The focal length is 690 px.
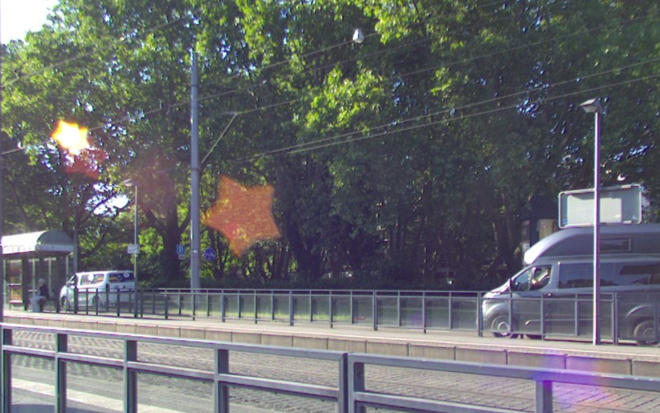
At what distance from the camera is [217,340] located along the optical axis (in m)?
16.1

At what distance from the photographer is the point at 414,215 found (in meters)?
47.6

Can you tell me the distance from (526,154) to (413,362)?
1538cm

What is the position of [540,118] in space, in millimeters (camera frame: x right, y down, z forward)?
(8008, -3227, 26721)

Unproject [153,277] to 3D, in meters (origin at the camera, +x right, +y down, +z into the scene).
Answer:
(-13.04, 5.08, 50.07)

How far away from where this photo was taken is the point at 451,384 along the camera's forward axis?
32.3ft

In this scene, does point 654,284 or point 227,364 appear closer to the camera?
point 227,364

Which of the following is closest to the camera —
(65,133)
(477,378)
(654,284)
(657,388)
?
(657,388)

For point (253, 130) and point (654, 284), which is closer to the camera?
point (654, 284)

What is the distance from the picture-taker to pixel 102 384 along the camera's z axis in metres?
10.1

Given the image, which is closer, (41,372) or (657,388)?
(657,388)

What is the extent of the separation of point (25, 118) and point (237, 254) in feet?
102

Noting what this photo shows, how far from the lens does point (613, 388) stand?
947cm

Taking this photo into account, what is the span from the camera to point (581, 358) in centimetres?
1054

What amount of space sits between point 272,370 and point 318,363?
163 cm

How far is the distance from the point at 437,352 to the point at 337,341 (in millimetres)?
2399

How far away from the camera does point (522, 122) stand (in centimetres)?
2735

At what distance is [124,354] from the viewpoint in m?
14.1

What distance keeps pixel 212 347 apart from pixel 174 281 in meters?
32.1

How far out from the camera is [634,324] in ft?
47.6

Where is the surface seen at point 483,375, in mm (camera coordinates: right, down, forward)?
(2456, 2641, 10885)

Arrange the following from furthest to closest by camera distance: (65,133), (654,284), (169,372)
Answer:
(65,133), (654,284), (169,372)

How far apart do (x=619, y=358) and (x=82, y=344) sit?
12.6m
